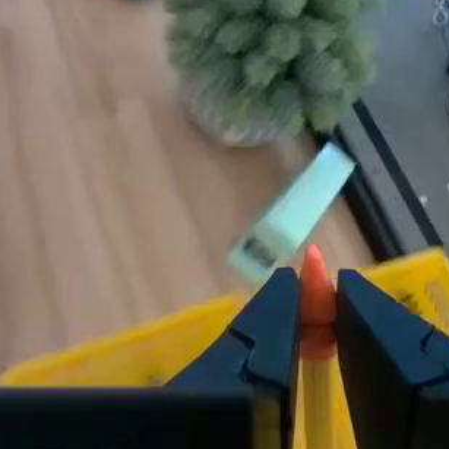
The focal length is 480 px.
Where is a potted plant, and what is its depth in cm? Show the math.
Position in the image: (271, 48)
Edge pixels: (168, 43), (370, 43)
Size in pixels = 370 − 168 = 202 px
Actual size ≈ 12.3 cm
Distance from the camera = focal length × actual size ÷ size in pixels = 480 × 12.3 ÷ 202 = 29.2 cm
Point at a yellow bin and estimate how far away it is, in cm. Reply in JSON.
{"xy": [138, 357], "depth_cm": 22.8}
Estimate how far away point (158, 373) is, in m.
0.244
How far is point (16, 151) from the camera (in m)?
0.292
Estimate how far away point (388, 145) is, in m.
1.768
